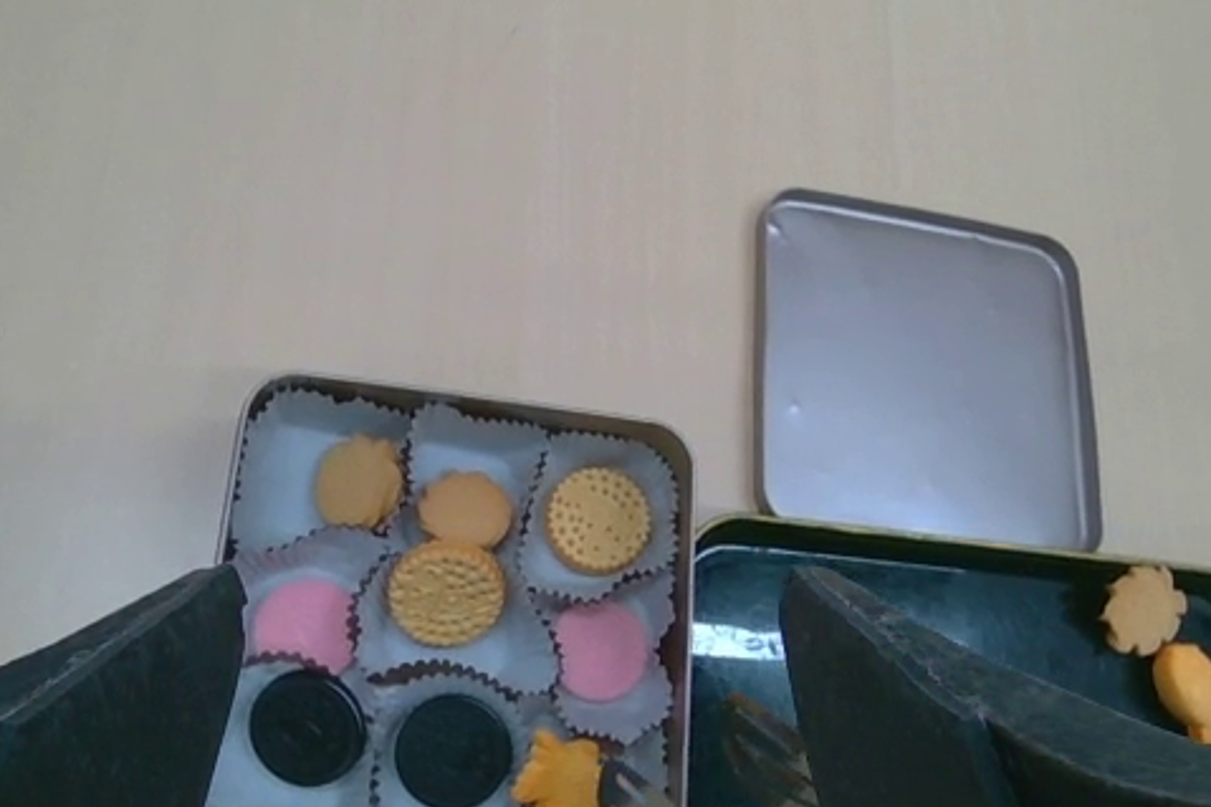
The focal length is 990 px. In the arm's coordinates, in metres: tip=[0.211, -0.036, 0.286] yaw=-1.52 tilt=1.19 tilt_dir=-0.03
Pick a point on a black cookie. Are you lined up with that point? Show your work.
Black cookie: at (451, 755)
Where the gripper would land if lowered straight down: (412, 706)
Gap right in the image ~ 0.016 m
Gap up in the image ~ -0.019 m
Image right, in the arm's axes = (cos(yaw), sin(yaw)) = (cos(-1.52), sin(-1.52)) = (0.051, -0.999)
Image up, in the arm's axes = (-sin(yaw), cos(yaw)) = (0.999, 0.051)
Move = gap right * image right + gap up * image up = 0.016 * (0.051, -0.999) + (-0.019) * (0.999, 0.051) = (-0.018, -0.017) m
Target = tip + move = (0.211, -0.036) + (-0.018, -0.017) = (0.193, -0.053) m
Length of the move = sqrt((-0.018)**2 + (-0.017)**2) = 0.025 m
Lined up (within 0.02 m)? 0.025 >= 0.02, so no
